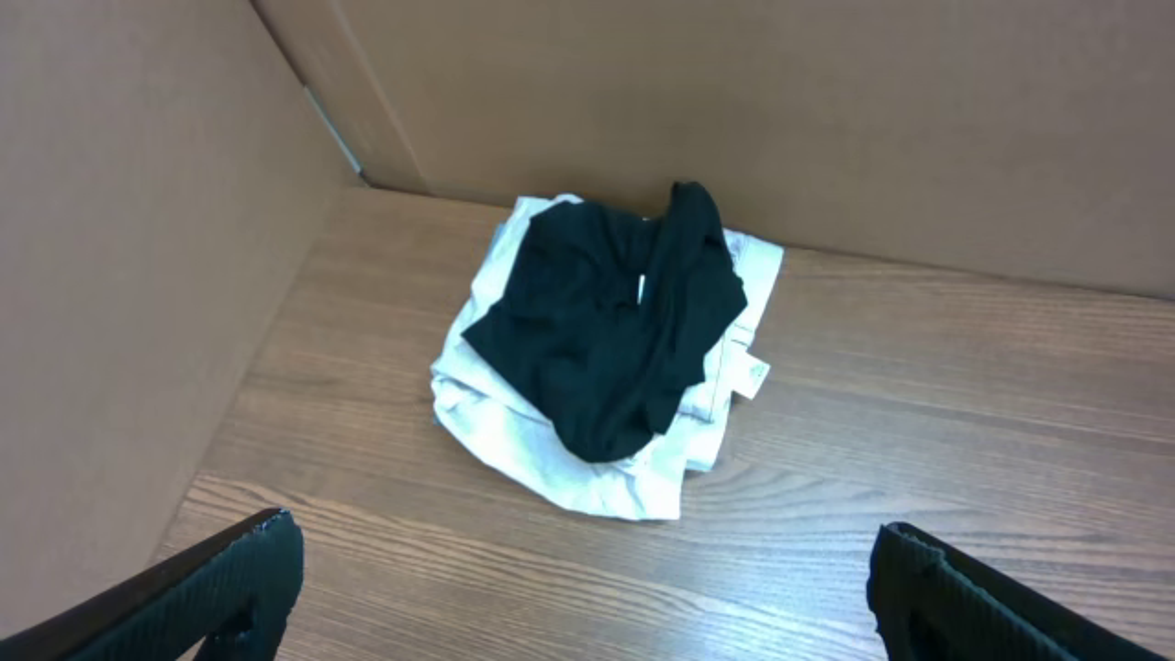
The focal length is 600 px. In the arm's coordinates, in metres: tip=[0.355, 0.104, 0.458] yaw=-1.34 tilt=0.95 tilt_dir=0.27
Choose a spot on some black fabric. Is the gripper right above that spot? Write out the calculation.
Black fabric: pixel (597, 355)
Where the gripper would land: (612, 630)
Gap right in the image ≈ -0.011 m
Gap up in the image ≈ 0.196 m
Image right, in the arm's axes = (cos(yaw), sin(yaw)) = (cos(-1.34), sin(-1.34)) = (0.229, -0.973)
Image up, in the arm's axes = (-sin(yaw), cos(yaw)) = (0.973, 0.229)
Move = gap right * image right + gap up * image up = -0.011 * (0.229, -0.973) + 0.196 * (0.973, 0.229) = (0.188, 0.056) m
Goal = tip + move = (0.355, 0.104) + (0.188, 0.056) = (0.543, 0.160) m
Distance to move = sqrt(0.188^2 + 0.056^2) = 0.196 m
Lined up (within 0.02 m)? 0.196 >= 0.02, so no
